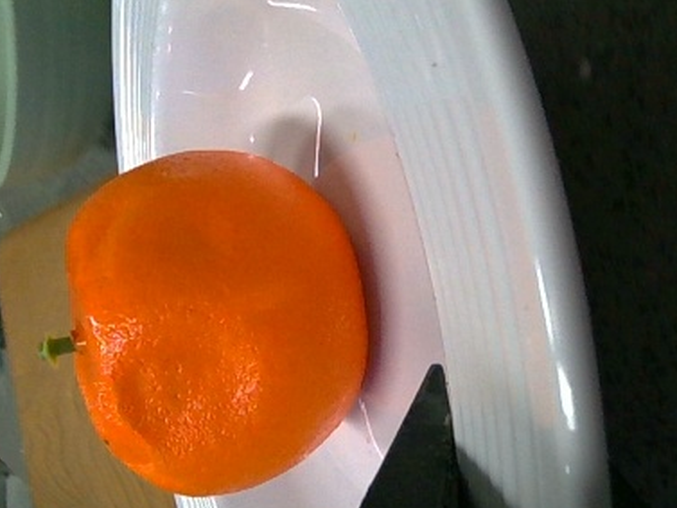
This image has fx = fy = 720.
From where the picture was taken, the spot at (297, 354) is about 141mm away.
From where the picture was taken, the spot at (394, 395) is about 157mm away.
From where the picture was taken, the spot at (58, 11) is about 274mm away.
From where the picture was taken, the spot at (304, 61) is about 163mm away.
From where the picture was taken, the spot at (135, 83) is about 230mm away.
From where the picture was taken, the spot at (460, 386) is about 77mm away.
